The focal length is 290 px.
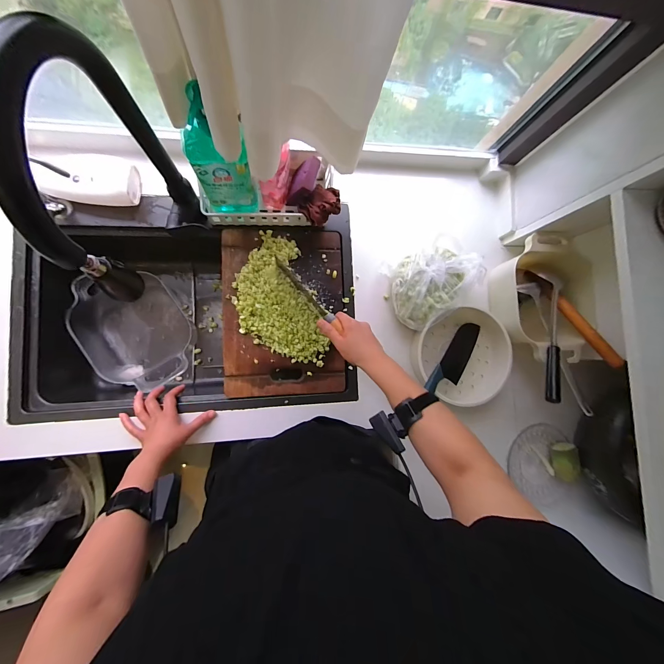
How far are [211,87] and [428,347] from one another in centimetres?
60.5

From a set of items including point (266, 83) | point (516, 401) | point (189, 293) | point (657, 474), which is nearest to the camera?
point (266, 83)

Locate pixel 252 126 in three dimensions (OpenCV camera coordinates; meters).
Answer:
(-0.092, -0.238, 0.337)

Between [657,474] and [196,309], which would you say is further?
[196,309]

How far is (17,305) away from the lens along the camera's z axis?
0.575m

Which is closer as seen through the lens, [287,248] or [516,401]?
[287,248]

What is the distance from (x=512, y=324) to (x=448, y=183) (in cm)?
42.0

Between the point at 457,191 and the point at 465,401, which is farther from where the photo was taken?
the point at 457,191

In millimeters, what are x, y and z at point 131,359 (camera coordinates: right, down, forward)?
(-524, 72, 761)

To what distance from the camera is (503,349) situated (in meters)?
0.672

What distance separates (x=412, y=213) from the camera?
0.874m

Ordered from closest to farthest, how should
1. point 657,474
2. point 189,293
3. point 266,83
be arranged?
1. point 266,83
2. point 657,474
3. point 189,293

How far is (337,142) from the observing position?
1.330 feet

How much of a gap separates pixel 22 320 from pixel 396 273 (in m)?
0.769

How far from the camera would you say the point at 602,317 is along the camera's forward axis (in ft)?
2.131

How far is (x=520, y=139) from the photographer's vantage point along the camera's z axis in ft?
2.078

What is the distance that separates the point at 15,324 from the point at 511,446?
1.109 m

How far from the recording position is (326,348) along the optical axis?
2.123ft

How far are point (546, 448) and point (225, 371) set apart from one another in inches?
31.90

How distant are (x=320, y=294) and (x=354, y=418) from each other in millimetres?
288

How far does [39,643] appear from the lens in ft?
0.882

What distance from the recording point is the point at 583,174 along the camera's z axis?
55.7 cm

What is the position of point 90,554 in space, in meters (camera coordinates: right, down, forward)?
(-0.286, 0.264, 0.346)
